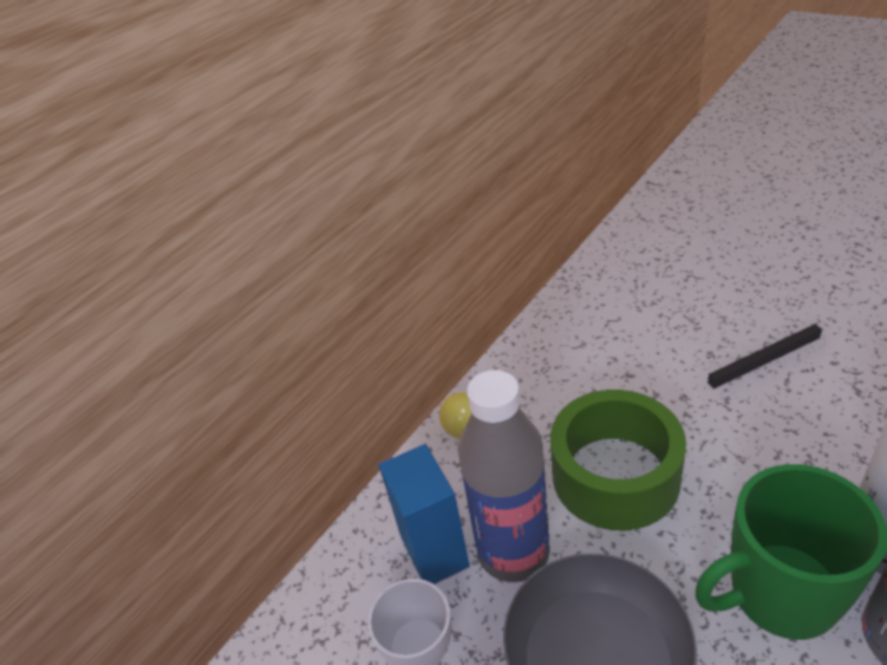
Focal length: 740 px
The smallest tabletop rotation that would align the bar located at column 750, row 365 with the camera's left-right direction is 25 deg.
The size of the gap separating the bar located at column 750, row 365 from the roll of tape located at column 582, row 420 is 7.9 cm.
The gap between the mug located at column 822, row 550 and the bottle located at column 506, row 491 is 10.3 cm.
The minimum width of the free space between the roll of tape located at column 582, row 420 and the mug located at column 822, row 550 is 5.2 cm.
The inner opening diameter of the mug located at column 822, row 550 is 7.4 cm.
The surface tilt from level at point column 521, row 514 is 90 deg.
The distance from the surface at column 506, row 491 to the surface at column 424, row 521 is 6.5 cm.
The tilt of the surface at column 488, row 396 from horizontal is 0 deg.
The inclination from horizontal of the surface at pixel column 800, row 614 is 85 deg.
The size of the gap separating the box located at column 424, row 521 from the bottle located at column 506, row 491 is 0.8 cm.
